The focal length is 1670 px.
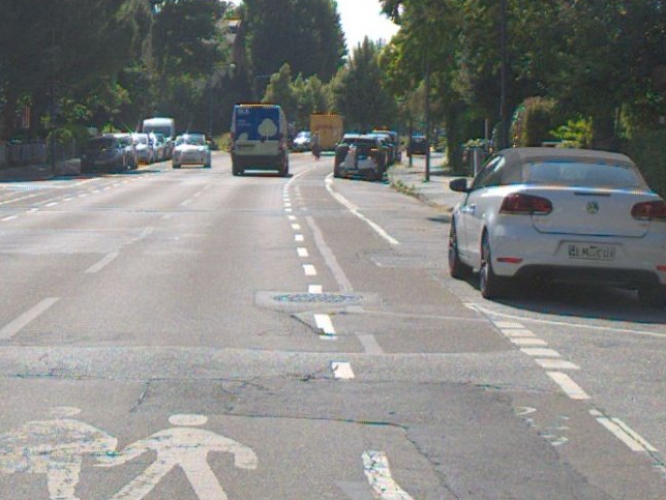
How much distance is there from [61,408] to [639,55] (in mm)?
23820

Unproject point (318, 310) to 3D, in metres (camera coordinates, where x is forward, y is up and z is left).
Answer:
(14.42, -0.49, 0.13)

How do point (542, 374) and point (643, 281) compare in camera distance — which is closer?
point (542, 374)

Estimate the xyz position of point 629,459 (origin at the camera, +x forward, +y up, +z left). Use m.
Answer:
(8.02, -0.91, -1.36)

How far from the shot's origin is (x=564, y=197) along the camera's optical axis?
51.4 feet

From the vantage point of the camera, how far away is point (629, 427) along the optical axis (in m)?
8.88

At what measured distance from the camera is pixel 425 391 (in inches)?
399

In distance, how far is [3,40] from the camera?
64.4m

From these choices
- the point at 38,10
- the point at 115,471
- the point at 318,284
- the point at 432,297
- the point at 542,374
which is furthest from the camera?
the point at 38,10

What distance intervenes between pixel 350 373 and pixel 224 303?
4299 millimetres

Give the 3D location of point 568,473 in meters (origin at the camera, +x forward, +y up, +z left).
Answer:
(7.72, -0.94, -1.04)

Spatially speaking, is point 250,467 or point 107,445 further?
point 107,445

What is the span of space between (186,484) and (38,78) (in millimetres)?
68638

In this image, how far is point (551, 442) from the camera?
8546 mm

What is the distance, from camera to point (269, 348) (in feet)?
38.3

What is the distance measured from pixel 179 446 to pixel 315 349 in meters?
3.83

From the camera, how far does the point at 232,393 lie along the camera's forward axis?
9.99 meters

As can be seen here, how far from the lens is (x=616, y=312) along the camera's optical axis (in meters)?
15.0

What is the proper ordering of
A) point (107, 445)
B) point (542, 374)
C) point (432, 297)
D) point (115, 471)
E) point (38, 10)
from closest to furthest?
point (115, 471) → point (107, 445) → point (542, 374) → point (432, 297) → point (38, 10)

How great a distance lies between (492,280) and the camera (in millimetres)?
16072

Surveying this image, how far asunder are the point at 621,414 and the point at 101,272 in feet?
31.9

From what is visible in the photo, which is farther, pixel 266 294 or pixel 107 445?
pixel 266 294

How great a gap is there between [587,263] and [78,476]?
9.21 m
